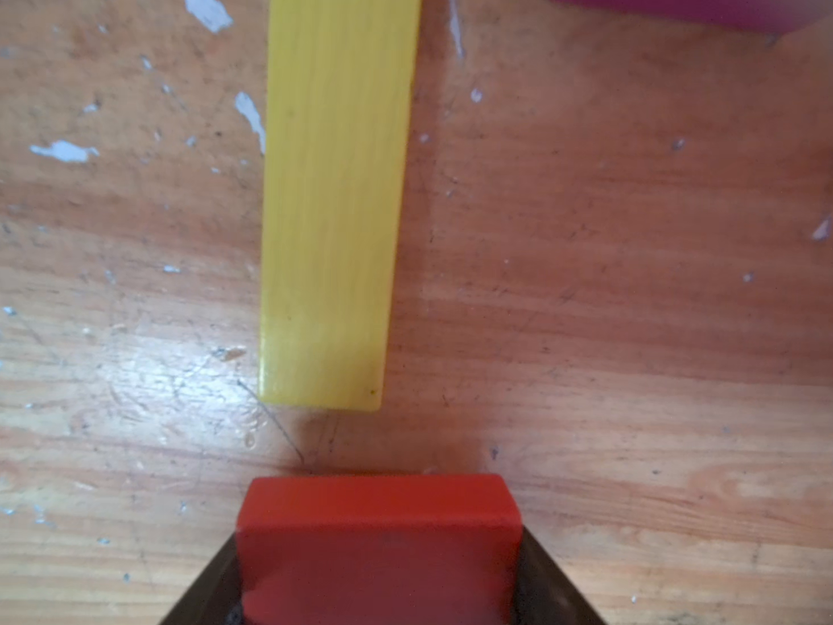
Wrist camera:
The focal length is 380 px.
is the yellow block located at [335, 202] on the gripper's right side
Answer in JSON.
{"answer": false}

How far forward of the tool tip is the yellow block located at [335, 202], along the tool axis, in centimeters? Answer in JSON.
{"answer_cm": 2.0}

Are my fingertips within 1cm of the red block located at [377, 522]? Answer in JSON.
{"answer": false}

